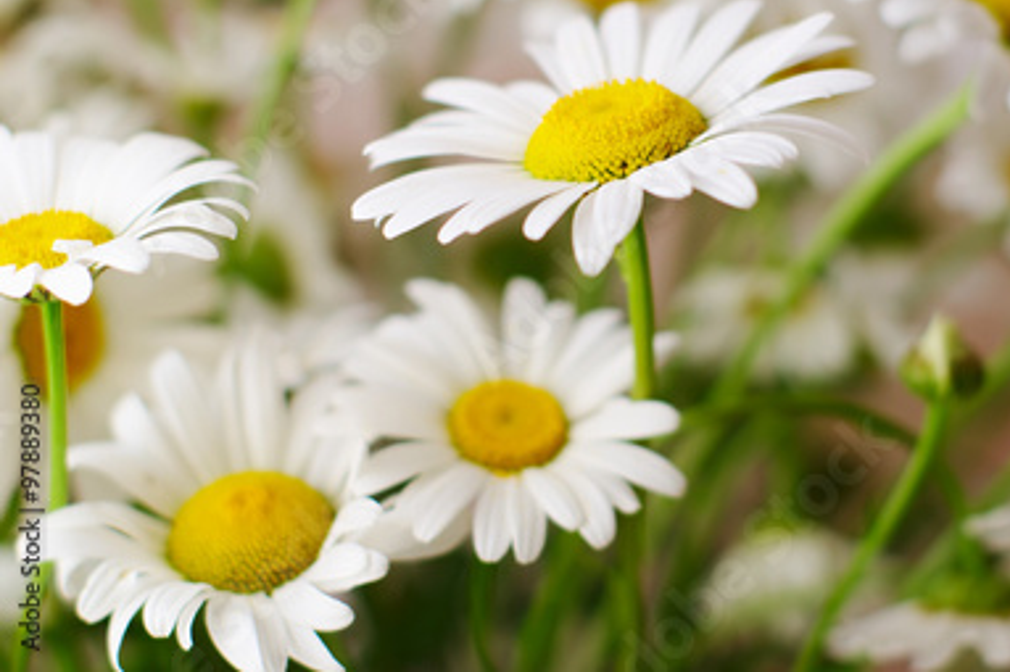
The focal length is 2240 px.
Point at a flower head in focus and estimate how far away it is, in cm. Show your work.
Position in the image: (613, 125)
Edge pixels: (359, 198), (861, 72)
Size in pixels = sqrt((861 - 359)^2 + (198 - 72)^2) = 518 px
Actual size ≈ 5.4 cm
Depth = focal length * actual size / size in pixels = 2240 * 5.4 / 518 = 23.4 cm
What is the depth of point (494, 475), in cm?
23.4
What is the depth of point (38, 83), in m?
0.31
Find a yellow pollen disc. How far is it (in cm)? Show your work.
Position in the image: (613, 133)
Edge pixels: (526, 156), (700, 112)
Size in pixels = sqrt((700 - 526)^2 + (156 - 112)^2) = 179 px
Actual size ≈ 1.8 cm
Depth = focal length * actual size / size in pixels = 2240 * 1.8 / 179 = 22.5 cm
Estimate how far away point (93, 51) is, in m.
0.32
